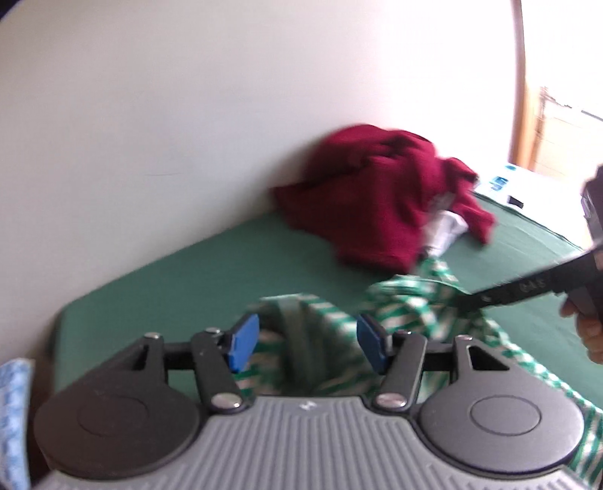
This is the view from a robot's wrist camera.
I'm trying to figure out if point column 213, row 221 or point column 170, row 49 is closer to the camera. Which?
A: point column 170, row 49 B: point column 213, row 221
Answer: A: point column 170, row 49
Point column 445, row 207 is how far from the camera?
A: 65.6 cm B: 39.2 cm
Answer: B: 39.2 cm
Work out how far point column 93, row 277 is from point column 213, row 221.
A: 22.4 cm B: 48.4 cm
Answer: A: 22.4 cm
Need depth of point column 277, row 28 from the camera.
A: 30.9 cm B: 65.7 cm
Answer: A: 30.9 cm
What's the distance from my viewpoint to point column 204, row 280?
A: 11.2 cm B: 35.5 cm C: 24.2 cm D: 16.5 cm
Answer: B: 35.5 cm
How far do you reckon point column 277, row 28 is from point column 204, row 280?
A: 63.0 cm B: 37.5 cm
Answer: B: 37.5 cm
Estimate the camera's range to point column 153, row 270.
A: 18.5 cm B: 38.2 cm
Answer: B: 38.2 cm
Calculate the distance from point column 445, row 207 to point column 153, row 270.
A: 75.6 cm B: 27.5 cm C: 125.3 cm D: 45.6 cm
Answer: D: 45.6 cm
